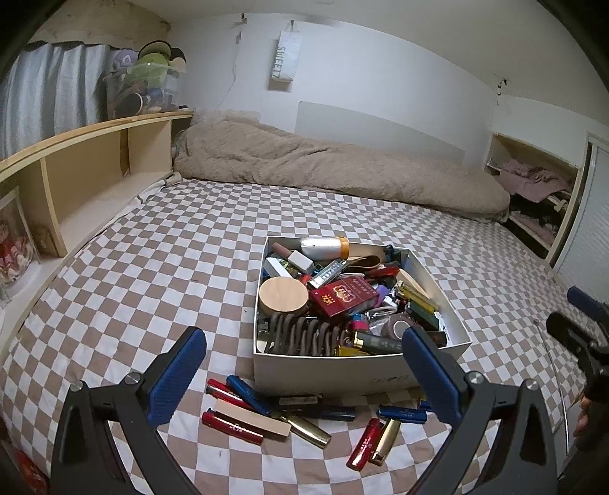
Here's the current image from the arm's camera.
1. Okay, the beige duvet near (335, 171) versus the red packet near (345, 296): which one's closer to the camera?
The red packet
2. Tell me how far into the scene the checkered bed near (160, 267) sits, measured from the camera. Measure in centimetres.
~44.3 cm
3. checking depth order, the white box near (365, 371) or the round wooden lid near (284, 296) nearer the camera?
The white box
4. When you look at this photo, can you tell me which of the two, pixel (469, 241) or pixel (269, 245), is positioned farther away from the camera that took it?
Pixel (469, 241)
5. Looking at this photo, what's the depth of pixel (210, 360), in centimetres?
~30.5 cm
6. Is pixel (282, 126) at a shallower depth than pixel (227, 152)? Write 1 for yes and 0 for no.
0
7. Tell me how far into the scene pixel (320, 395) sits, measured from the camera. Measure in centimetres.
~27.5 cm
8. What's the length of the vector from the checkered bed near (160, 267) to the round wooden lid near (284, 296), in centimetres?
~31.9 cm
